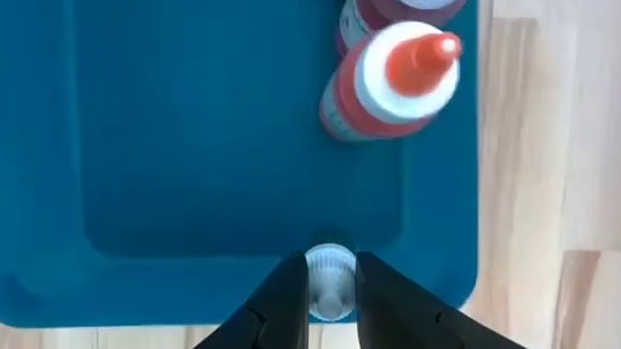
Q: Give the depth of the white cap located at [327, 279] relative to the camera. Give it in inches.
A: 4.1 in
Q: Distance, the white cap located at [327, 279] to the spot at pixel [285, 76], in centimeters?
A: 13.5 cm
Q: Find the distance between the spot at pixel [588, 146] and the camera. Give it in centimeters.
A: 22.6 cm
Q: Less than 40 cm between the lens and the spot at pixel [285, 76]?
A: Yes
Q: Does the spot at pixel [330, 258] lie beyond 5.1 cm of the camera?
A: Yes
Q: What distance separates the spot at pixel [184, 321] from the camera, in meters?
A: 0.151 m
